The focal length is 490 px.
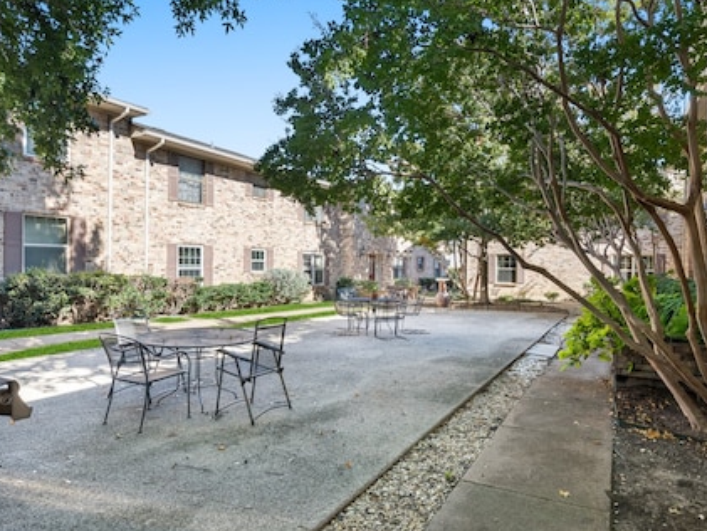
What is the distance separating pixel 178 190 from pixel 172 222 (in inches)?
41.9

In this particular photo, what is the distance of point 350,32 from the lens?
4689 millimetres

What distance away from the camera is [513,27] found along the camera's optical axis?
5181mm

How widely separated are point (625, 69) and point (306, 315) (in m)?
11.7

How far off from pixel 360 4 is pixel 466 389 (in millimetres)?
4664

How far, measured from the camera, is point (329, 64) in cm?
511

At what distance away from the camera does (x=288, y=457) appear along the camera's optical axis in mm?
4056

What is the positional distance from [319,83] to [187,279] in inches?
397

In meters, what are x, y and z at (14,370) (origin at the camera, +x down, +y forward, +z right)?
(1.49, 7.04, -4.81)

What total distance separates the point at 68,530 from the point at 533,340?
32.5ft

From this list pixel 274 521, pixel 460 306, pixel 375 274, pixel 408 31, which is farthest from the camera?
pixel 375 274

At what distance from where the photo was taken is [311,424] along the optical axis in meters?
4.92

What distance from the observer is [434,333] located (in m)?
11.8

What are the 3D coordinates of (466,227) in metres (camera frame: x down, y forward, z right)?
(-1.35, 17.46, 4.05)

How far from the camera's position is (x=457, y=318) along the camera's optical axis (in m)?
15.6

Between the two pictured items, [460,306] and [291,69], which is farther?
[460,306]

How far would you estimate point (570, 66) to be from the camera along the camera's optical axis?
6.15 meters

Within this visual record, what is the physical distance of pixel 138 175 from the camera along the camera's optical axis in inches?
568

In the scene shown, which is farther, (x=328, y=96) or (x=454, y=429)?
(x=328, y=96)

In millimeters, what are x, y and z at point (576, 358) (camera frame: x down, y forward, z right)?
(1223, 6333, 2936)

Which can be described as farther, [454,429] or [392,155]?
[392,155]

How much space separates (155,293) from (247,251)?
4612 mm

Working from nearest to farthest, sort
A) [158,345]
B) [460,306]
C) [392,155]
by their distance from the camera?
[158,345]
[392,155]
[460,306]
